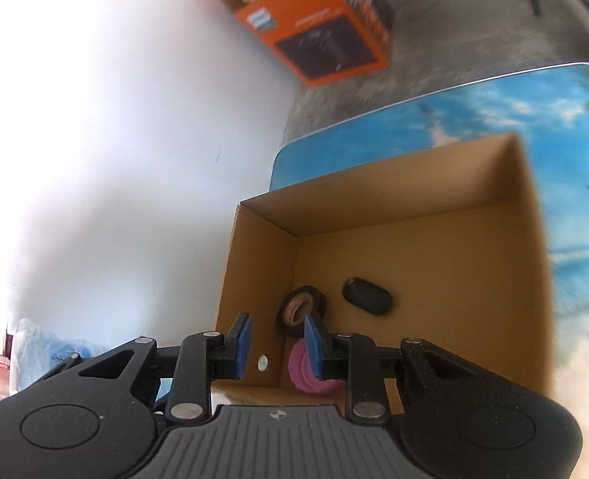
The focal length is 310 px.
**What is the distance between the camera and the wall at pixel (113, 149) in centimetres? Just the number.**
76.2

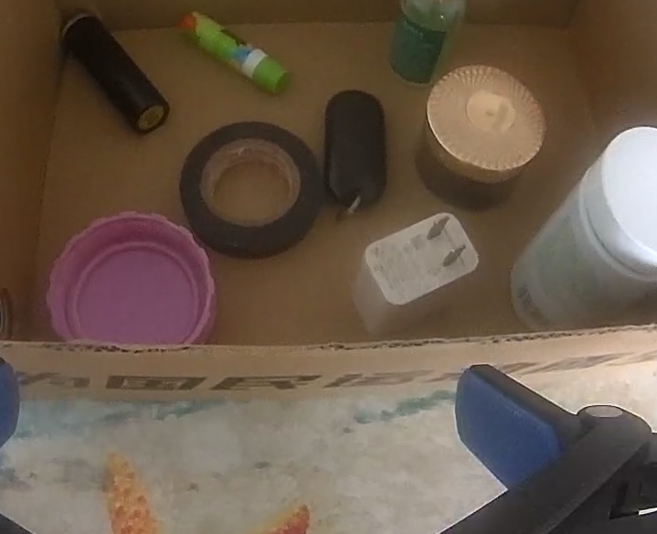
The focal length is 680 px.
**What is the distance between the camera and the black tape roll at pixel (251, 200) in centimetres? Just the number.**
33.0

